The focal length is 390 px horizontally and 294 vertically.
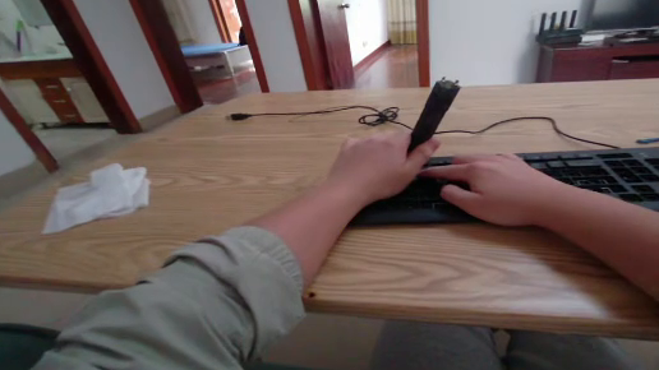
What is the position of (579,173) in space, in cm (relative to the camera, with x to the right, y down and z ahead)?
(27.1, -1.6, 40.3)

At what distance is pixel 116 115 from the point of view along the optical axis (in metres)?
2.931

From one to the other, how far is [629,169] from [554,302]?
24.0 centimetres

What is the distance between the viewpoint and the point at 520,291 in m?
0.289

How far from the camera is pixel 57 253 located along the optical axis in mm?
430

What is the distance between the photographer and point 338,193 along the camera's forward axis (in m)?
0.356

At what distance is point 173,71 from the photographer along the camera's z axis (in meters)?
3.159

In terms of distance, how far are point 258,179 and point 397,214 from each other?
0.210 metres

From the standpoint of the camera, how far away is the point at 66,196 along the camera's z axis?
535mm

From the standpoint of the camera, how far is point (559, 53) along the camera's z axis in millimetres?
2038

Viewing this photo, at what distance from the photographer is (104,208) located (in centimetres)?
49.3

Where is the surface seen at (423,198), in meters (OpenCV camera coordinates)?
(0.101, 0.018, 0.407)

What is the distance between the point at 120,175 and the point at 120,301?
38.3 cm

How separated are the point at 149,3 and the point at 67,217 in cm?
308.1

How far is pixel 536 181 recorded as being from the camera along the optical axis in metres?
0.324

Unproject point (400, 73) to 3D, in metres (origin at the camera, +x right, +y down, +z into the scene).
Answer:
(1.139, -2.343, 6.028)
